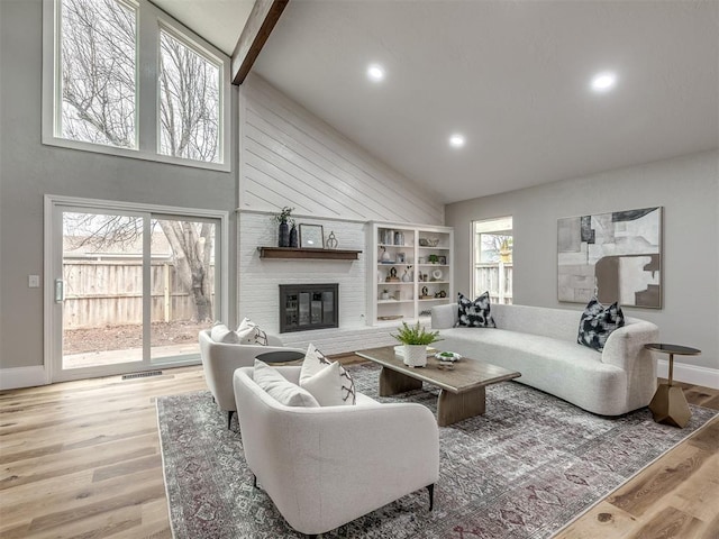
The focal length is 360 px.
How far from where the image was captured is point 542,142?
14.4 feet

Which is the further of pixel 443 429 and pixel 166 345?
pixel 166 345

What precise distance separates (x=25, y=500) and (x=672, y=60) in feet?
17.6

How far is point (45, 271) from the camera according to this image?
3887 mm

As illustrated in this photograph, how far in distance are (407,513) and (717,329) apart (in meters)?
3.96

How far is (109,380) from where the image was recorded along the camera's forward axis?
4055mm

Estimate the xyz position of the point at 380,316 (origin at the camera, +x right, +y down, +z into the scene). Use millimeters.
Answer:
(357, 801, 6176)

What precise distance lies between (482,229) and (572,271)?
1814 mm

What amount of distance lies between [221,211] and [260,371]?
135 inches

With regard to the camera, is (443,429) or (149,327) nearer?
(443,429)

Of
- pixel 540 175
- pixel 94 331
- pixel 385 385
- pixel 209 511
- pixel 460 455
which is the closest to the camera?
pixel 209 511

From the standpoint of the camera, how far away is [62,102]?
4020 millimetres

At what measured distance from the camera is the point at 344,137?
5.73m

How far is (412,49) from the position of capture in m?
3.68

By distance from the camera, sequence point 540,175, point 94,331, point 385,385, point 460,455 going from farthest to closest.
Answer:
point 540,175, point 94,331, point 385,385, point 460,455

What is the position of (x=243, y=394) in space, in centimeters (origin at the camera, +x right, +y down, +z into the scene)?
(-57, 61, 175)

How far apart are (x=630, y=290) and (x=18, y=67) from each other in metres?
7.22

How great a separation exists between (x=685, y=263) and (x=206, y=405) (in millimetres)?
5122

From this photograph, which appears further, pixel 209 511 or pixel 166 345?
pixel 166 345

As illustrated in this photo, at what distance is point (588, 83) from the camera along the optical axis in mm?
3365

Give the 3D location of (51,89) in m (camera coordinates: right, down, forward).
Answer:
(-3.36, -1.97, 3.92)

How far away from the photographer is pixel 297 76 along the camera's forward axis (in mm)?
4742

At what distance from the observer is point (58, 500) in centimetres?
198
